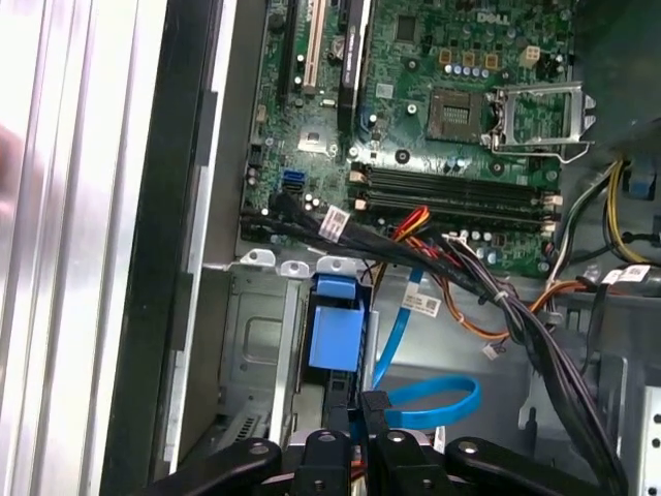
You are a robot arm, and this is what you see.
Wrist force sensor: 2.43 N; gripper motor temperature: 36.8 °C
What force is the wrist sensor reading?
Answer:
2.43 N
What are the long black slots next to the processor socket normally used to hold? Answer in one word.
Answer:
Memory
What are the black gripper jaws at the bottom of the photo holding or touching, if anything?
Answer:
They are down by the blue and black part, but it isn't clear whether they are touching or holding it.
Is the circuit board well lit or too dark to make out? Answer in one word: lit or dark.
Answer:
Lit
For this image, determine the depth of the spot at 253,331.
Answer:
334 mm
